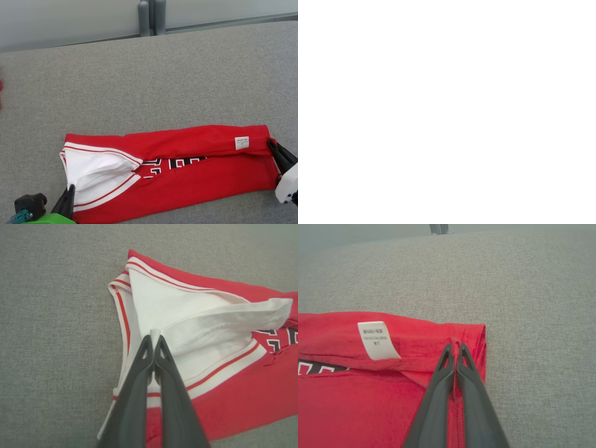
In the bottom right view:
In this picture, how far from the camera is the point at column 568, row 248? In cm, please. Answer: 23.9 centimetres
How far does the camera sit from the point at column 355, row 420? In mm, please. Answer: 131 millimetres
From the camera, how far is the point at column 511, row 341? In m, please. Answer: 0.158 metres
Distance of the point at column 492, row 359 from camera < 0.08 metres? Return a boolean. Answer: false
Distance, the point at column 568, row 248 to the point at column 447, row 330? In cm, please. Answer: 25.5 centimetres
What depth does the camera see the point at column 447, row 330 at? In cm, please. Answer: 16.0 centimetres
